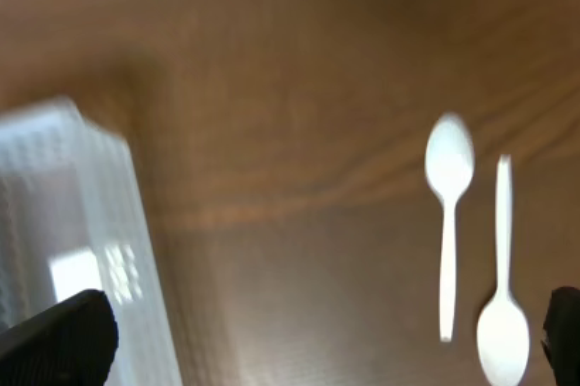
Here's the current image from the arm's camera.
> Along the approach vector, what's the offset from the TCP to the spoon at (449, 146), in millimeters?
~260 millimeters
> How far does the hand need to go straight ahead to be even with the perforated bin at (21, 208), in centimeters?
~24.9 centimeters
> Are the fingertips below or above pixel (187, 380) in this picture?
above
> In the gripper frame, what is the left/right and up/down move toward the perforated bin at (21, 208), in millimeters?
left: 247 millimeters and down: 122 millimeters
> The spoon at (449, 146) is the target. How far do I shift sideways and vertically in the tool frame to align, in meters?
right: 0.098 meters and down: 0.070 meters
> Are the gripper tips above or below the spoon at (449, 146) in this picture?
below
